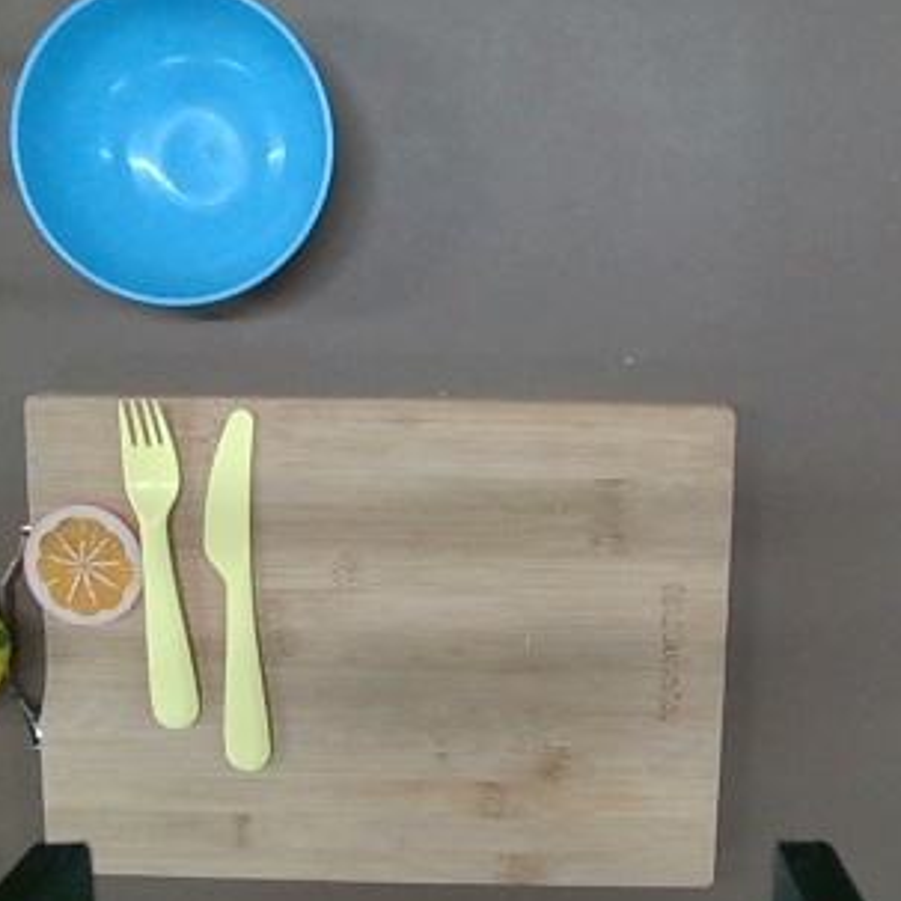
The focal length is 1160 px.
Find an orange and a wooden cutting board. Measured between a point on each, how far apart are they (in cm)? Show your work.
Orange: pixel (78, 554), depth ≈ 53.8 cm
Wooden cutting board: pixel (495, 581), depth ≈ 54.4 cm
Gap in the image plane ≈ 19.5 cm
Depth gap = 54.4 − 53.8 = 0.6 cm
Straight-line distance = √(gap in the image plane² + depth gap²) = √(19.5² + 0.6²) = 19.5 cm
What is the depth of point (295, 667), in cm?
54.9
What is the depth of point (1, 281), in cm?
53.8
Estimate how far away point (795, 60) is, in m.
0.524
